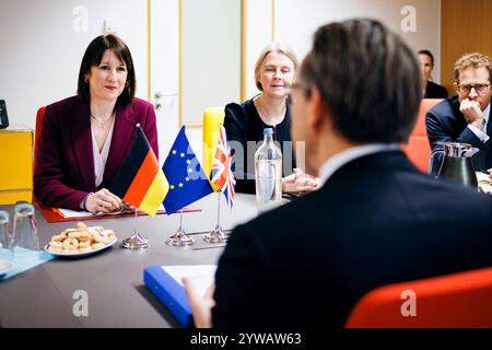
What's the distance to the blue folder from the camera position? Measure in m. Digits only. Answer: 2.1
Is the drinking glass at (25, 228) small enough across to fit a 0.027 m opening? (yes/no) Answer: No.
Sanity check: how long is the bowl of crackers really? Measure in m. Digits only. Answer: 0.2
